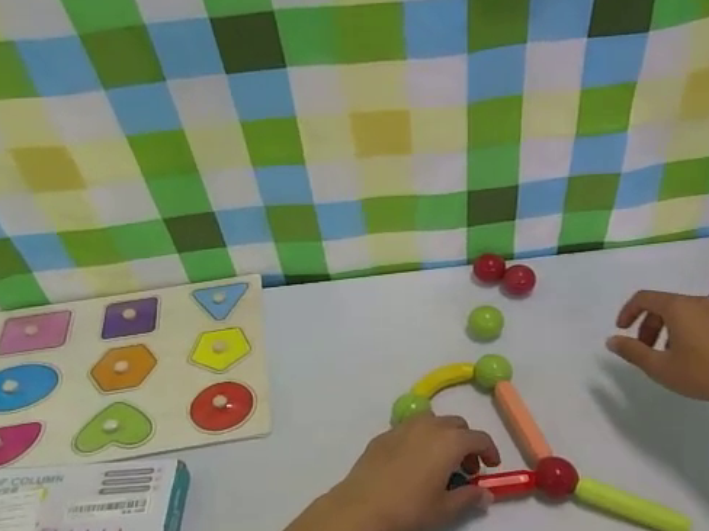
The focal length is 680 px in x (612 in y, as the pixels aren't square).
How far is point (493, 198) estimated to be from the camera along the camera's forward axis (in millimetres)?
691

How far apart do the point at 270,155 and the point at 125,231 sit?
7.28 inches

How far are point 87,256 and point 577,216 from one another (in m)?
0.520

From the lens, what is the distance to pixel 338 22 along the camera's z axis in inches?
21.44

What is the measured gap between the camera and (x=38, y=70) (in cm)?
58.1

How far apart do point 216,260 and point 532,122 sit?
0.368 m

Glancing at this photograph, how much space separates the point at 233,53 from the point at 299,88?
0.202 ft

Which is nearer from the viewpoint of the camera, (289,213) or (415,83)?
(415,83)

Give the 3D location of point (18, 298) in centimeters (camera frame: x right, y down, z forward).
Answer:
(-36.1, 4.0, 75.5)

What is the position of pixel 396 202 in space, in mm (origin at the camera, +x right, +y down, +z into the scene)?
(44, -71, 695)

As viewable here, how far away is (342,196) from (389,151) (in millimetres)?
77

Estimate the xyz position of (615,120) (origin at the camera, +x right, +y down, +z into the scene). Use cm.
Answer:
(24.5, -15.1, 62.9)

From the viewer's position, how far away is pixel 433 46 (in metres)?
0.553

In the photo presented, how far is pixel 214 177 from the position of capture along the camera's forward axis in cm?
67.2

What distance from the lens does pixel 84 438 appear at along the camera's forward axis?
624 mm

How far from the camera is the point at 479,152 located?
2.121ft

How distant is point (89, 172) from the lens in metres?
0.660

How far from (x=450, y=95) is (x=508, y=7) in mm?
90

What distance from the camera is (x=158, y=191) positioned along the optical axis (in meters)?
0.679
